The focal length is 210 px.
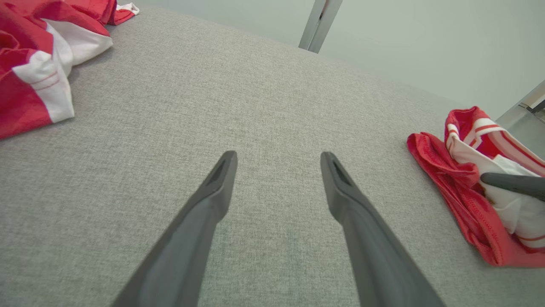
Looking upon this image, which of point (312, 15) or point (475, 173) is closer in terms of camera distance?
point (475, 173)

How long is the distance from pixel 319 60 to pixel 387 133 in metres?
0.199

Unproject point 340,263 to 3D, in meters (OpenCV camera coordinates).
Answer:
(0.049, 0.085, 0.149)

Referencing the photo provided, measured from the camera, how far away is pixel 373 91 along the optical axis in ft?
1.128

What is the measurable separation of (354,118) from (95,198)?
0.265m

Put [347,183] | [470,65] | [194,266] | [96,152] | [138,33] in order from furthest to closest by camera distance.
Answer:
[470,65]
[138,33]
[96,152]
[347,183]
[194,266]

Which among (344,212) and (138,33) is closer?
(344,212)

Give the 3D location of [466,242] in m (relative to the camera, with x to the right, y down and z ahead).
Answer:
(0.189, 0.094, 0.193)

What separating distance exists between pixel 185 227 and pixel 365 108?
0.286 metres

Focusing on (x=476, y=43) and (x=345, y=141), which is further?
(x=476, y=43)

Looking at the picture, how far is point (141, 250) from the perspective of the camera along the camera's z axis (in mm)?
119

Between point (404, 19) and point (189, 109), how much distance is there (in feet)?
2.558

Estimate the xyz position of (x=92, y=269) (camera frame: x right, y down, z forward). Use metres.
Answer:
(-0.099, 0.067, 0.107)

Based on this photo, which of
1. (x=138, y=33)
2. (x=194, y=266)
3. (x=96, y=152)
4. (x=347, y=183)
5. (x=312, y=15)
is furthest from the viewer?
(x=312, y=15)

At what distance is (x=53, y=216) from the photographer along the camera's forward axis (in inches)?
4.50

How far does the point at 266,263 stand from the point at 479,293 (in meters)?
0.197

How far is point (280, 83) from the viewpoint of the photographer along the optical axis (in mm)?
267

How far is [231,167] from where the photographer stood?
94mm

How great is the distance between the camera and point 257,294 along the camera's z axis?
0.125 m

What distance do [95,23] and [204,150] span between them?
0.172 m

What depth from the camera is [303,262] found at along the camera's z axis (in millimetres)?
142

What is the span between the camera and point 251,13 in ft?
2.073

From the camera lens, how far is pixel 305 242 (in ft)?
0.492
